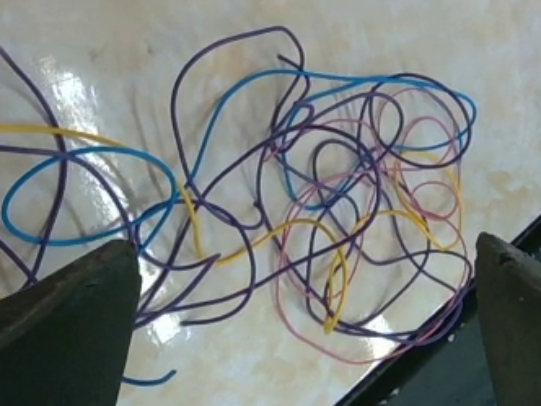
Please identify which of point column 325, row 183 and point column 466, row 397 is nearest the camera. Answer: Point column 325, row 183 is closer.
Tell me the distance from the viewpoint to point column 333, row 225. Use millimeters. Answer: It's roughly 315 millimetres from the lens.
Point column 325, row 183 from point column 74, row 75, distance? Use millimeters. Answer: Straight line: 131 millimetres.
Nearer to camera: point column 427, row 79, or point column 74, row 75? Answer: It looks like point column 74, row 75 is nearer.
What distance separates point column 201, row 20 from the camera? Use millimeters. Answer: Point column 201, row 20 sits about 264 millimetres away.
